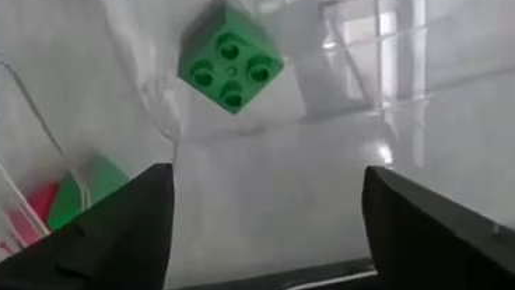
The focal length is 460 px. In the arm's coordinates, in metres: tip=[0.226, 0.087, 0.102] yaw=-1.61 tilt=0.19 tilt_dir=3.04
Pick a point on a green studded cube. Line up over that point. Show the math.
Green studded cube: at (231, 66)
Going straight down, the gripper lands at: (256, 33)
Gap right in the image ≈ -0.010 m
Gap up in the image ≈ -0.013 m
Image right, in the arm's axes = (cos(yaw), sin(yaw)) = (cos(-1.61), sin(-1.61)) = (-0.039, -0.999)
Image up, in the arm's axes = (-sin(yaw), cos(yaw)) = (0.999, -0.039)
Move = gap right × image right + gap up × image up = -0.010 × (-0.039, -0.999) + (-0.013) × (0.999, -0.039) = (-0.013, 0.010) m
Target = tip + move = (0.226, 0.087) + (-0.013, 0.010) = (0.213, 0.097) m
Length of the move = √((-0.013)² + 0.010²) = 0.016 m
Lined up to begin with (within 0.02 m)? 0.016 < 0.02, so yes
